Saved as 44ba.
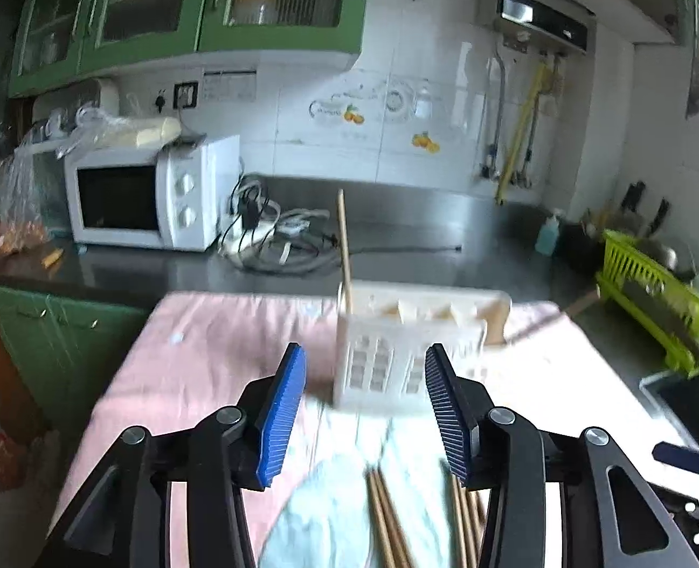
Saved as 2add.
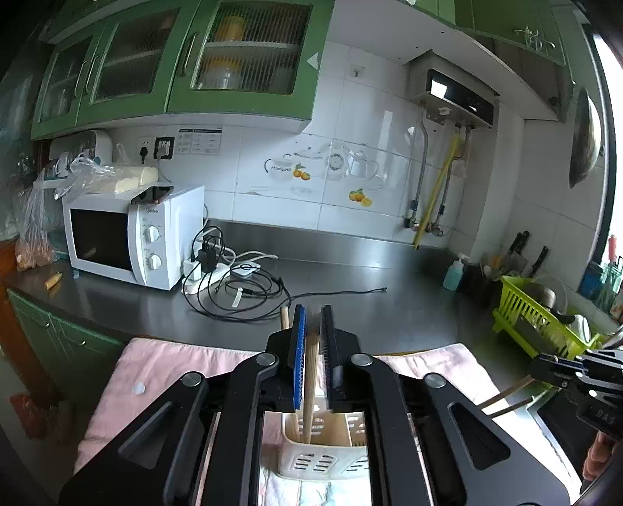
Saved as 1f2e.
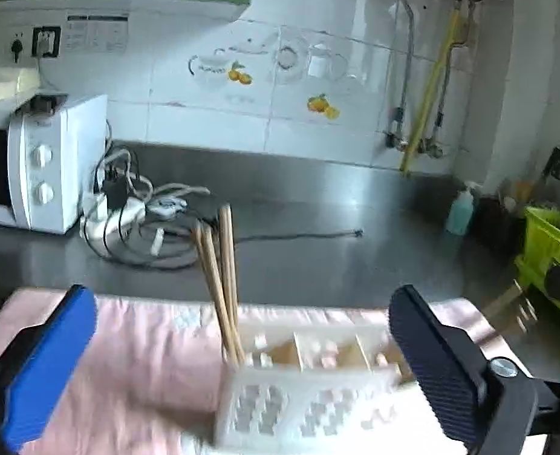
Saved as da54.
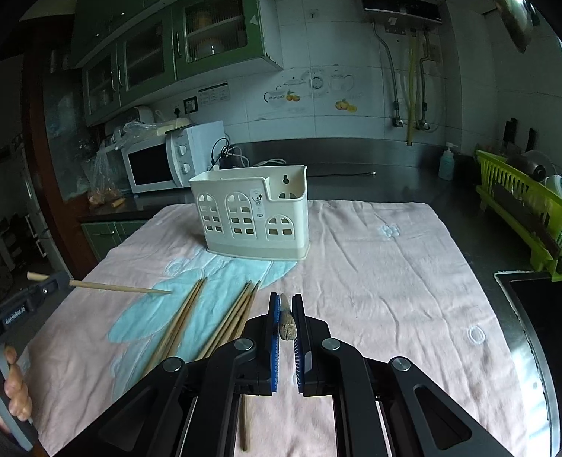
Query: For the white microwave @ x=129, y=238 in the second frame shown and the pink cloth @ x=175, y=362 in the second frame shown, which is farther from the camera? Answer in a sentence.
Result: Of the white microwave @ x=129, y=238 in the second frame shown and the pink cloth @ x=175, y=362 in the second frame shown, the more remote from the camera is the white microwave.
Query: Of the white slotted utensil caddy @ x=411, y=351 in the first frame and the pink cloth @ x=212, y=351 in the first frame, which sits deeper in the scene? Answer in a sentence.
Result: Measured from the camera, the farther of the white slotted utensil caddy @ x=411, y=351 in the first frame and the pink cloth @ x=212, y=351 in the first frame is the pink cloth.
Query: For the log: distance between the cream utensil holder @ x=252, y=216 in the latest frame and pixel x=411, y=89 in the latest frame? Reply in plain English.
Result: Straight-line distance, the cream utensil holder @ x=252, y=216 in the latest frame to pixel x=411, y=89 in the latest frame: 96.7 centimeters.
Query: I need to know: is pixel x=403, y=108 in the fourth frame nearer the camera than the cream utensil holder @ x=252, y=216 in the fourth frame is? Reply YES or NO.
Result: NO
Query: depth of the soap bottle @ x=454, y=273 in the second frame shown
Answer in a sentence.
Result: Along the camera's viewing axis, the soap bottle @ x=454, y=273 in the second frame shown is 88.6 centimeters out.
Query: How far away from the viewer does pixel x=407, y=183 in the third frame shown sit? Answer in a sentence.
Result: Pixel x=407, y=183 in the third frame shown is at a depth of 113.4 centimeters.
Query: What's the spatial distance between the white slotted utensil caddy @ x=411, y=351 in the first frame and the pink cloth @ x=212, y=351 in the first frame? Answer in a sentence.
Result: From the white slotted utensil caddy @ x=411, y=351 in the first frame to the pink cloth @ x=212, y=351 in the first frame it is 28.1 centimeters.
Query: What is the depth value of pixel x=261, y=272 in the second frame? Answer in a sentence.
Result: The camera sees pixel x=261, y=272 in the second frame at a depth of 77.8 centimeters.
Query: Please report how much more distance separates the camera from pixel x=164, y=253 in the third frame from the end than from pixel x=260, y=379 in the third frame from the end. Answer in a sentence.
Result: Behind pixel x=260, y=379 in the third frame from the end, at a greater camera distance, sits pixel x=164, y=253 in the third frame from the end, by 44.2 centimeters.
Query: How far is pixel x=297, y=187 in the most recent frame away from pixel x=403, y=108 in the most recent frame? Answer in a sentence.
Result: Pixel x=297, y=187 in the most recent frame and pixel x=403, y=108 in the most recent frame are 86.8 centimeters apart.
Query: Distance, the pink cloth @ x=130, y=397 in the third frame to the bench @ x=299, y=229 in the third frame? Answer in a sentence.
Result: A straight line from the pink cloth @ x=130, y=397 in the third frame to the bench @ x=299, y=229 in the third frame would be 61.3 centimeters long.
